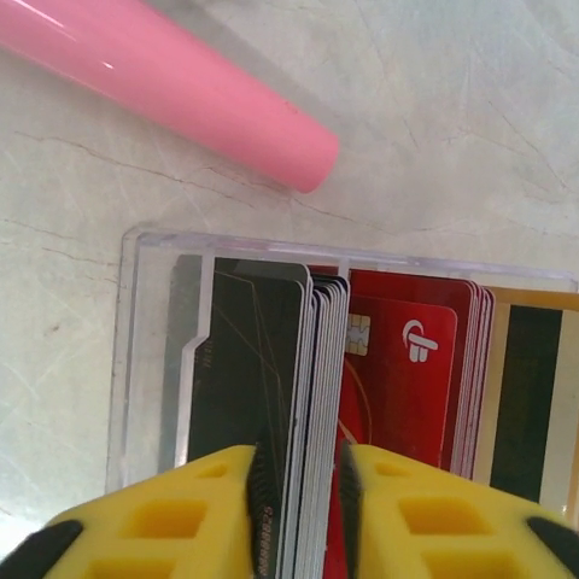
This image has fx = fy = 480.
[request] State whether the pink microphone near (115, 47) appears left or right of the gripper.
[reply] left
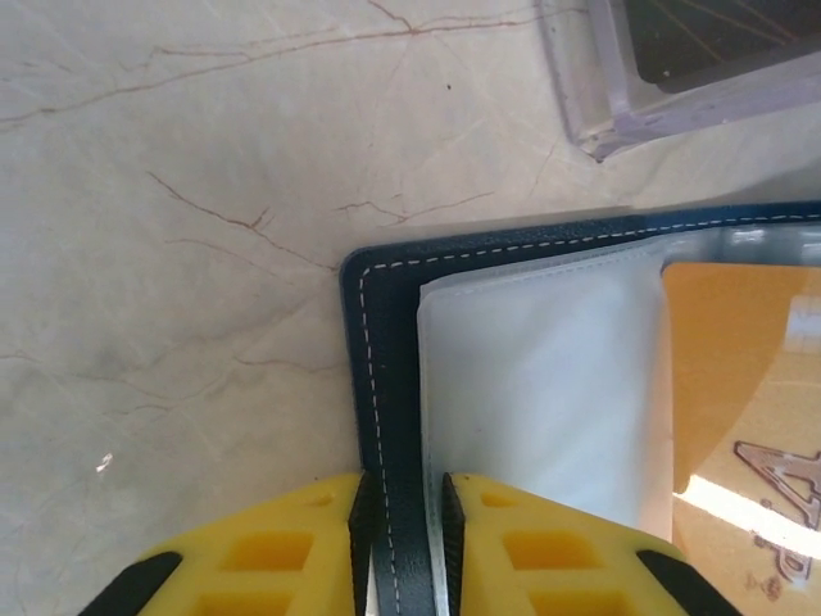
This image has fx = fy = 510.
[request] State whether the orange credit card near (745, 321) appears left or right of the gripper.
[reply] right
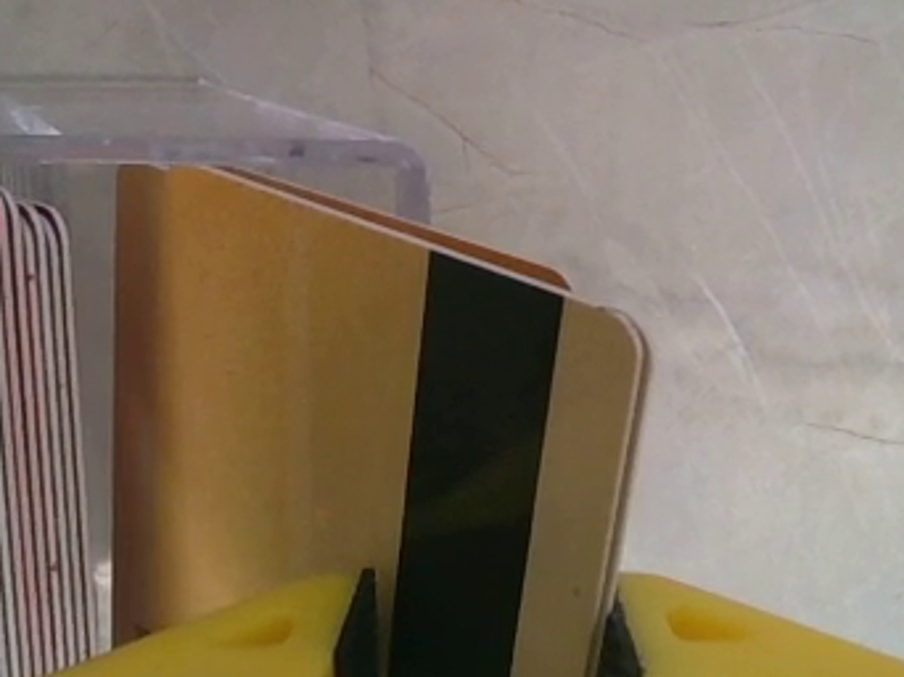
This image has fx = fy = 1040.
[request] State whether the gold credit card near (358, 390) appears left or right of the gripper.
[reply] left
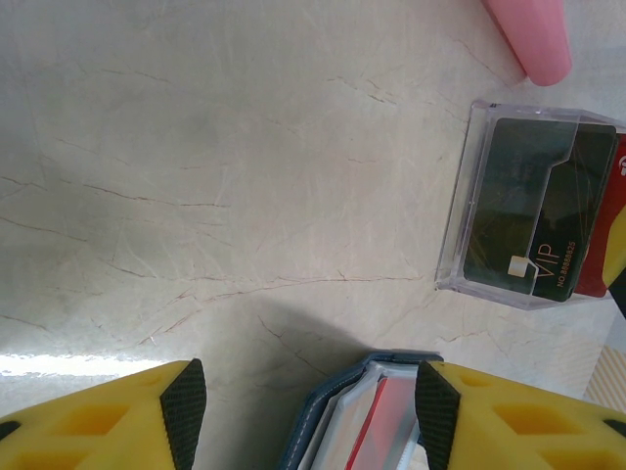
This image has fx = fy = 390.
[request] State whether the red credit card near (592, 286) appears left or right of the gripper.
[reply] right
